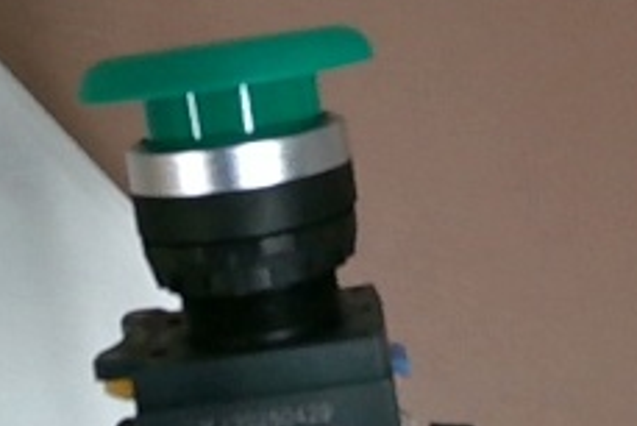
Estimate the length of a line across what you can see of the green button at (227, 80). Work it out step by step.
Actual size: about 1.2 cm
Endpoints: (222, 42), (236, 141)
Size in pixels = sqrt((236 - 222)^2 + (141 - 42)^2) = 100 px
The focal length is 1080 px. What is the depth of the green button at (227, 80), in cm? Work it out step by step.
Distance = focal length * actual size / size in pixels = 1080 * 1.2 / 100 = 13.0 cm
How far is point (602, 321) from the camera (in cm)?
43.2
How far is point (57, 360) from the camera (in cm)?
32.0
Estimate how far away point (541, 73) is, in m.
0.437
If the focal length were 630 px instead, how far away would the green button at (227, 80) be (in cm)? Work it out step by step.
Distance = focal length * actual size / size in pixels = 630 * 1.2 / 100 = 7.6 cm
